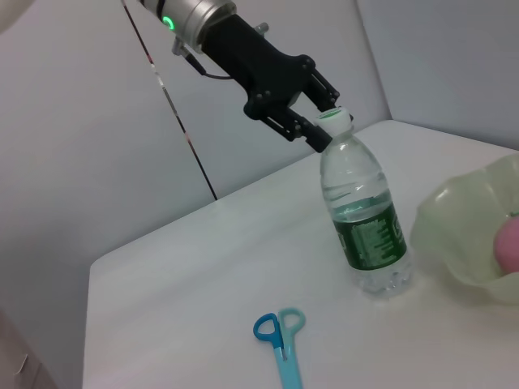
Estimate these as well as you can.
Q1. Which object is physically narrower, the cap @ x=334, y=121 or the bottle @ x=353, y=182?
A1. the cap

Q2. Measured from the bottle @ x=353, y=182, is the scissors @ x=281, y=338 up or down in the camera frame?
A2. down

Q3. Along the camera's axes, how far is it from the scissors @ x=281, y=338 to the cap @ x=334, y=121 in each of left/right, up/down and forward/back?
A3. right 1.7 inches / up 7.8 inches / back 1.9 inches

